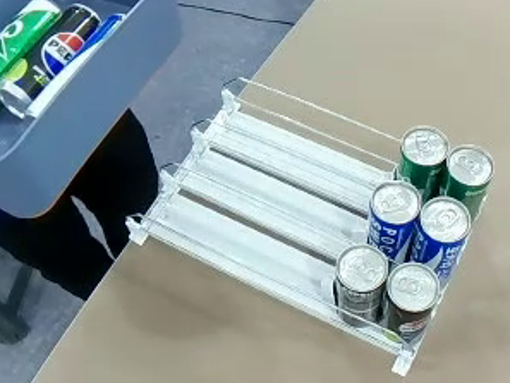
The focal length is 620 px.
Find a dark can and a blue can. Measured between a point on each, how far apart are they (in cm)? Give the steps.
Dark can: pixel (414, 285), depth ≈ 59.3 cm
Blue can: pixel (445, 217), depth ≈ 60.4 cm
Difference across the image ≈ 7.5 cm
Depth difference = 60.4 - 59.3 = 1.1 cm
Straight-line distance = √(difference across the image² + depth difference²) = √(7.5² + 1.1²) = 7.6 cm
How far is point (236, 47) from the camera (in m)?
2.127
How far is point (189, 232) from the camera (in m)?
0.761
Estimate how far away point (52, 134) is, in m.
0.539
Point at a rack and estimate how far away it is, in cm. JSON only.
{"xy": [265, 201], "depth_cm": 77.6}
